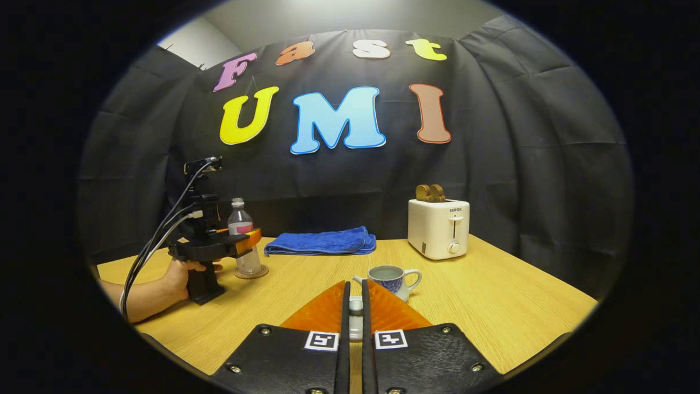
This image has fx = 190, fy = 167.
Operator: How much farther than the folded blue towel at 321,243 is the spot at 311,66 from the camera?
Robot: About 3.9 in.
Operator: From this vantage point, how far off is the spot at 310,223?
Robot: About 27.3 in.
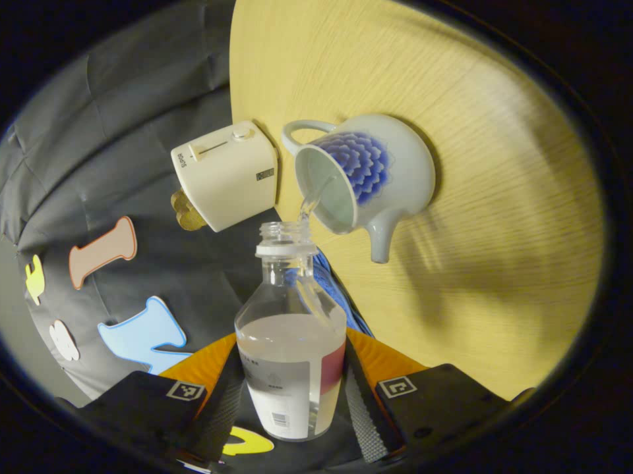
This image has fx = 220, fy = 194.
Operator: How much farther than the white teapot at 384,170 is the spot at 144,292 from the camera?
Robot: About 11.1 in.
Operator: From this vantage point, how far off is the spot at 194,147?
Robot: About 10.5 in.
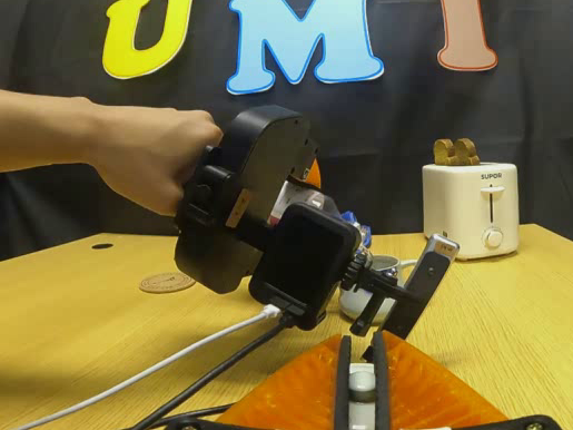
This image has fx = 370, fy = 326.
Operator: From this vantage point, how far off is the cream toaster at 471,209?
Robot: About 19.0 in.
